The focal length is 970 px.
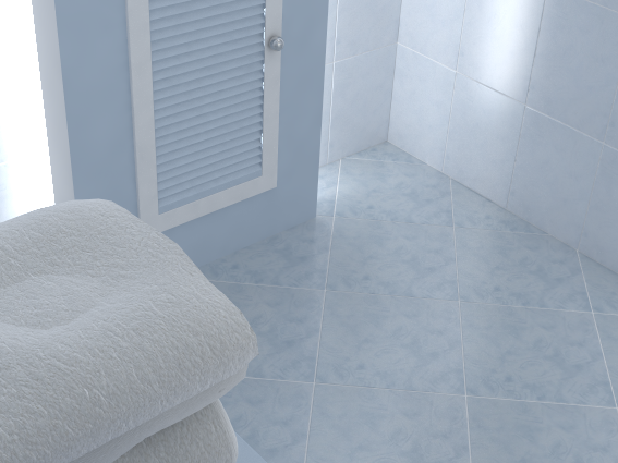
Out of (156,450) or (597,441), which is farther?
(597,441)

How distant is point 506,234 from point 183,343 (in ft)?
6.96

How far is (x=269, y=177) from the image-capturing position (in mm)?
2455

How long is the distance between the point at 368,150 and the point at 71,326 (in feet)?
7.95

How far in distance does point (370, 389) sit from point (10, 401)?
1.61 m

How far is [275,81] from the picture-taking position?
231cm

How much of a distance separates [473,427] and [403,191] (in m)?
0.94

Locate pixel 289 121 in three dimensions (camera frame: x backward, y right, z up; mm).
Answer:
(-2422, -49, 276)

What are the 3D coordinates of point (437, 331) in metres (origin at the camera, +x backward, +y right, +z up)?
(-2.28, 0.30, -0.24)

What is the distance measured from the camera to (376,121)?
296 cm

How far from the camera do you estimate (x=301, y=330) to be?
2265 mm

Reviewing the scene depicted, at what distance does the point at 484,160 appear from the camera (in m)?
2.74

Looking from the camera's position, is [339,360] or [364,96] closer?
[339,360]

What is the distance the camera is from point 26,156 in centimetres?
221

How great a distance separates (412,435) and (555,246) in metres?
0.84

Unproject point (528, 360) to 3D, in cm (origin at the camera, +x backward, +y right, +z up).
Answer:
(-221, 50, -30)

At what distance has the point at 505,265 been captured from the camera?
8.25 ft

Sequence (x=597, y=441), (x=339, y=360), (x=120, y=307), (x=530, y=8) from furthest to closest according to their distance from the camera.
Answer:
(x=530, y=8) → (x=339, y=360) → (x=597, y=441) → (x=120, y=307)

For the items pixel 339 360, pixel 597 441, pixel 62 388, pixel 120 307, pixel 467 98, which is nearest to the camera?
pixel 62 388

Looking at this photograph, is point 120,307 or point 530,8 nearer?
point 120,307

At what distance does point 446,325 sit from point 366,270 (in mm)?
276

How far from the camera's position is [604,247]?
251 cm

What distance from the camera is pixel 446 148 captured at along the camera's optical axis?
2847 mm
